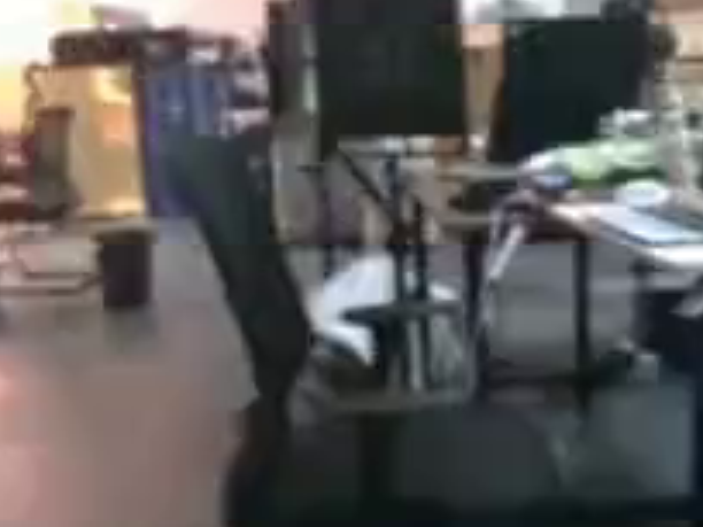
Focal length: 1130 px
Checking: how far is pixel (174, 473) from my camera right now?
approx. 3.34m
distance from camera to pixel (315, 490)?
approx. 1.72m
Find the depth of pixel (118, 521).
approx. 3.01m
